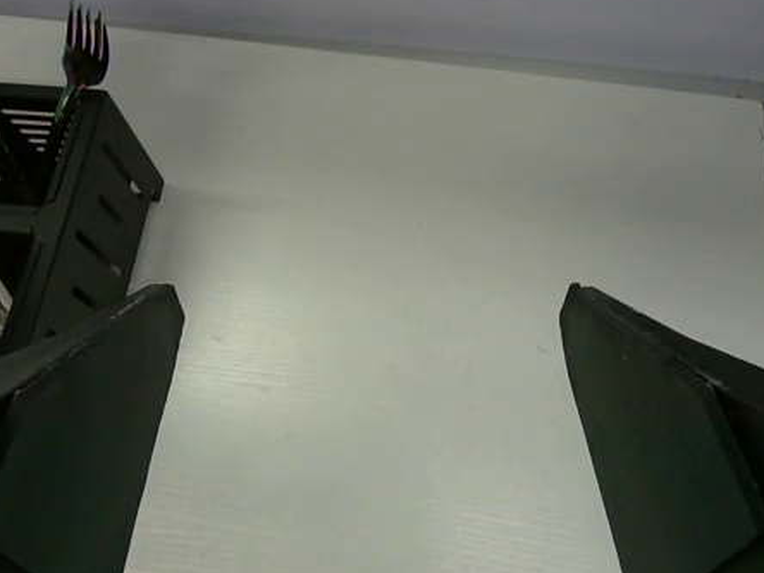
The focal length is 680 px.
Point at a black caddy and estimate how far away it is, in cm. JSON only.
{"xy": [81, 226], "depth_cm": 41.7}
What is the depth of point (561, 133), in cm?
56.2
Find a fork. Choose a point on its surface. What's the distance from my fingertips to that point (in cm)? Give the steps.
Where the fingertips would meet: pixel (365, 300), depth ≈ 14.9 cm
Fork: pixel (83, 36), depth ≈ 40.0 cm
Ahead = object depth - fingertip depth = 40.0 - 14.9 = 25.1 cm
Right of the fingertips ≈ -16.7 cm
Down from the fingertips ≈ -12.0 cm
Straight-line distance = √(ahead² + right² + down²) = √(25.1² + (-16.7)² + (-12.0)²) = 32.4 cm
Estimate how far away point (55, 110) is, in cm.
43.2
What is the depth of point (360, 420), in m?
0.469
